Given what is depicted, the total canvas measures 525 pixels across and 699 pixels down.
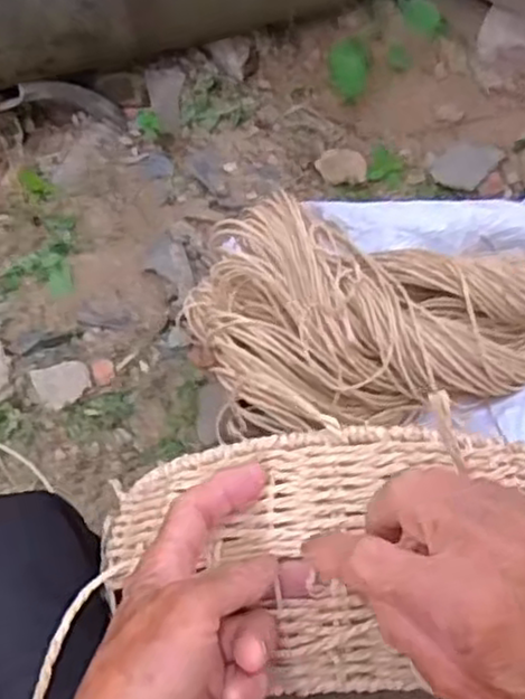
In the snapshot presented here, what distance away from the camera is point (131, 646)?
28.2 cm

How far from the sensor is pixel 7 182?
118.3cm

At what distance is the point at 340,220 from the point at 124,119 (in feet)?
1.37

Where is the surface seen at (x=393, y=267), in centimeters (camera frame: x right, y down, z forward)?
(16.2, -10.0, 98.6)

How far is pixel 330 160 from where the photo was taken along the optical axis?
3.942ft

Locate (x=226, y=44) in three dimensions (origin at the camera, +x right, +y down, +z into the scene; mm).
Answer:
(-57, -492, 1316)

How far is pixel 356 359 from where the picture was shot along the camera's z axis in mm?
907

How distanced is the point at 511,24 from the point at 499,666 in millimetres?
1268

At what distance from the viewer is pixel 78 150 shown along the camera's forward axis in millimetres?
1232

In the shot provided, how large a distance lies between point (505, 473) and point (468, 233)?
0.76 meters

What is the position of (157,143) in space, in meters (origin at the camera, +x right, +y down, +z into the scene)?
(-0.163, -0.318, 1.256)

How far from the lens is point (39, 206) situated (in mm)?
1167

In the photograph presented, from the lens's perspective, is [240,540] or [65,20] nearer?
[240,540]

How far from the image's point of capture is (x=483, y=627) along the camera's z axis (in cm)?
27.5

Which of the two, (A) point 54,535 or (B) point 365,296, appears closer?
(A) point 54,535

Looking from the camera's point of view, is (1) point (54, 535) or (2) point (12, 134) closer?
(1) point (54, 535)

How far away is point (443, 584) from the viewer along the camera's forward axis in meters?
0.28

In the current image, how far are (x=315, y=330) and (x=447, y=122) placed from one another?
570 mm

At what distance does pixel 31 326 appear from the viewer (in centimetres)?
105.2

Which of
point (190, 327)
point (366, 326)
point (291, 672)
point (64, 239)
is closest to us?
point (291, 672)

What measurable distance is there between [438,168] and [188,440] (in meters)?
0.61

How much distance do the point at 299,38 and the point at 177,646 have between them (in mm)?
1251

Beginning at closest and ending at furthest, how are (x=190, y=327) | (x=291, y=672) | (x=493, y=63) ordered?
(x=291, y=672) → (x=190, y=327) → (x=493, y=63)
